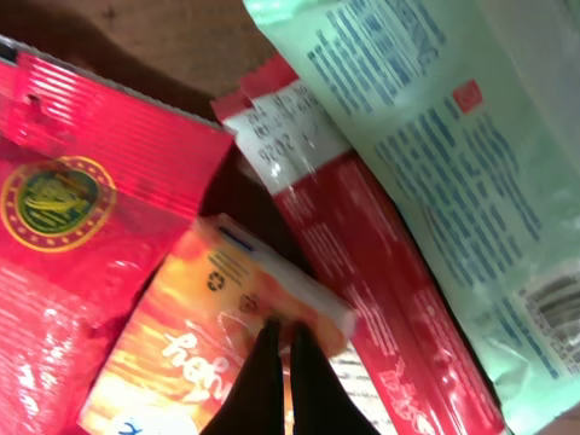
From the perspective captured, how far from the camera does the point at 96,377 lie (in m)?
0.103

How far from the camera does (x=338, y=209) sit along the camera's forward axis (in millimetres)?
103

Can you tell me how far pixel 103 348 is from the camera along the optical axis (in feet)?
0.326

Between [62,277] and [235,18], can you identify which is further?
[235,18]

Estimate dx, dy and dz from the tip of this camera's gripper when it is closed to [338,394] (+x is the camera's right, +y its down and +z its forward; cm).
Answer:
(1.1, -0.6, -3.2)

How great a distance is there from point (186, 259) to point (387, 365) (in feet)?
0.200

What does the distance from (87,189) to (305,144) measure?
58mm

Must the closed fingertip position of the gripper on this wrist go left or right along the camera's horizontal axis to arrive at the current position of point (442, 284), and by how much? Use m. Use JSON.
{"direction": "right", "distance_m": 0.042}

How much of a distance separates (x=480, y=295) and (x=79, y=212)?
100 millimetres

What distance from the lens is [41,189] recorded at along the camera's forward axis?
3.87 inches

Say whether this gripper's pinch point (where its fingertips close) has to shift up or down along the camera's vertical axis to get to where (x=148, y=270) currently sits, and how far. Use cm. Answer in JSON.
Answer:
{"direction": "up", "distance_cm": 2.1}

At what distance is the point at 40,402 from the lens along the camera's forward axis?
0.330 ft

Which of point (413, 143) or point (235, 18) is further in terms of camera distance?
point (235, 18)

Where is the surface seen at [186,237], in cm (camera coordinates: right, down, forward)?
(-2.5, 0.5, 9.6)

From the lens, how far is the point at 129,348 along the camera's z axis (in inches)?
3.91

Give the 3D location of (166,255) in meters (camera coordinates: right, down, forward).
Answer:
(-0.031, 0.010, 0.097)

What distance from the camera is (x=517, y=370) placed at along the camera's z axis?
97 mm

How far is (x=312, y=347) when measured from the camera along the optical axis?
80 mm

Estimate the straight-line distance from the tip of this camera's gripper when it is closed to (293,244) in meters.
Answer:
0.035

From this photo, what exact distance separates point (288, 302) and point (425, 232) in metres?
0.037

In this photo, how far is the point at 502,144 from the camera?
0.083 m

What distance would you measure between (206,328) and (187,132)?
1.95 inches

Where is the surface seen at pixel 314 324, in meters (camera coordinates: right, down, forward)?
(0.006, 0.026, 0.095)

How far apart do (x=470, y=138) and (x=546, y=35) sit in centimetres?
2.3
